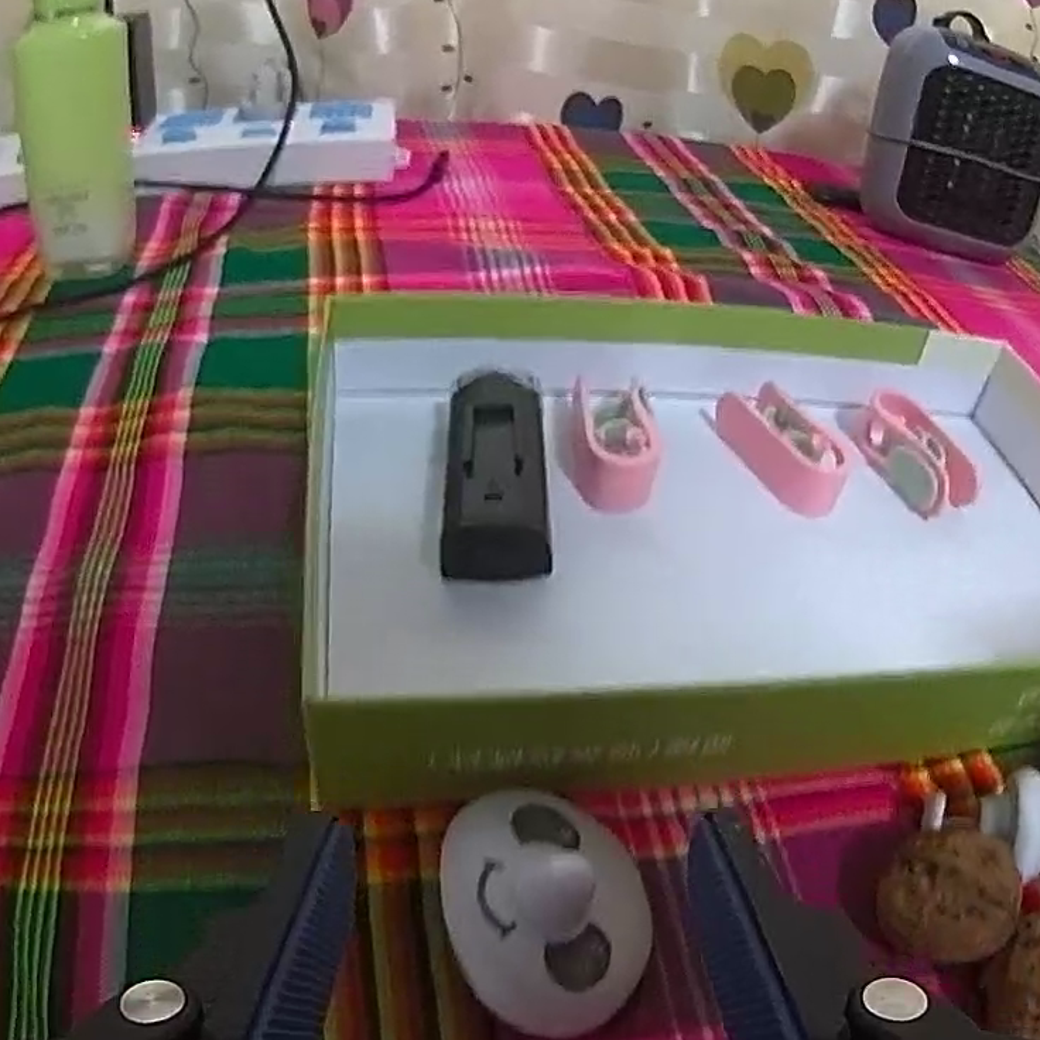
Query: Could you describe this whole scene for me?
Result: A brightly striped and checked cloth covers the surface, with an open green-sided box on it holding a black item and three curled pink pieces. A whitish object with a smiling panda-like face sits in front, between the two dark gripper fingers. Behind are a light green bottle, a dark cable and a grey boxy device, against a pale wall with hearts.
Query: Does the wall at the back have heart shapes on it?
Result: Yes, several hearts.
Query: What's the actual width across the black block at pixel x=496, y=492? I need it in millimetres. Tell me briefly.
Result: I'd say 25 millimeters.
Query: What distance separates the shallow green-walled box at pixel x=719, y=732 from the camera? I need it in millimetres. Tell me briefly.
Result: 162 millimeters from the camera.
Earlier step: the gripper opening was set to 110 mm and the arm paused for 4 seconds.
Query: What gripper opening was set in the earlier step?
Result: 110 mm
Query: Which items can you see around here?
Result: There is an open box holding a black object and three pink looped pieces, plus a pale green bottle, a grey heater-like device, a white item with blue patches, a dark cable, a whitish rounded object with a face, and some brown speckled round things.
